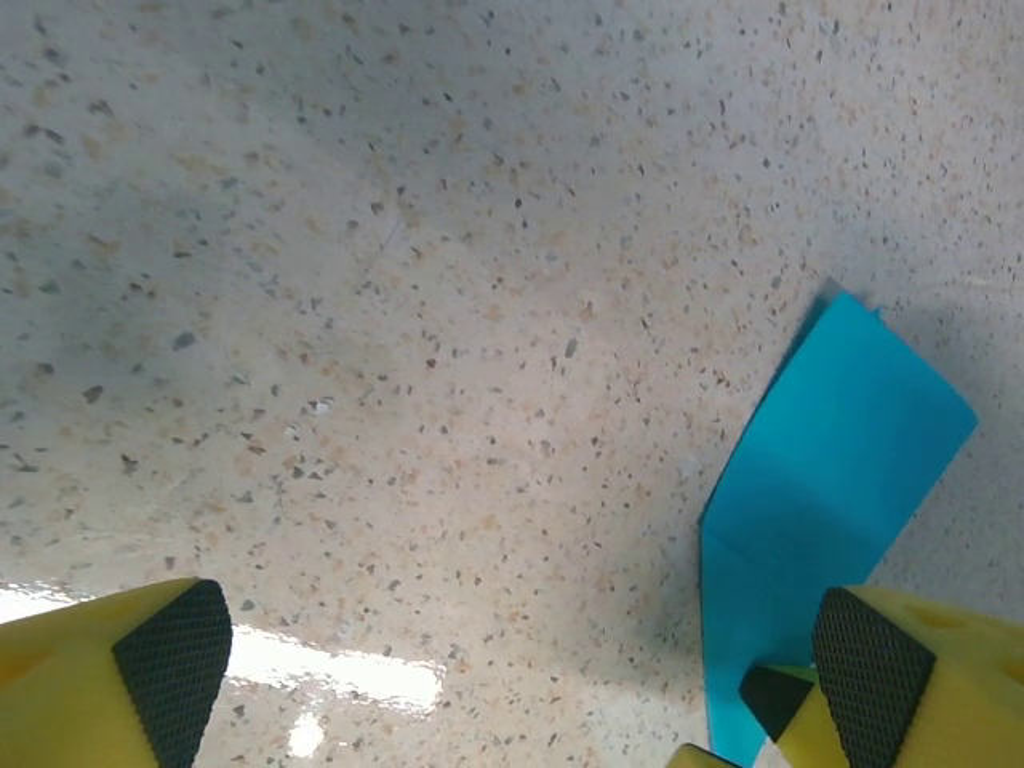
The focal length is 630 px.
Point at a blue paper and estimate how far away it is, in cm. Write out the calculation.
Location: (855, 431)
Opposite edges: (704, 660), (910, 349)
Span in pixels = sqrt((910 - 704)**2 + (660 - 349)**2) = 373 px
Physical span ~ 15.0 cm
Distance = focal length * physical span / span in pixels = 630 * 15.0 / 373 = 25.3 cm
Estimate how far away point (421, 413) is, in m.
0.154
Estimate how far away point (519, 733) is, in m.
0.188
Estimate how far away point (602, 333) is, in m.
0.177
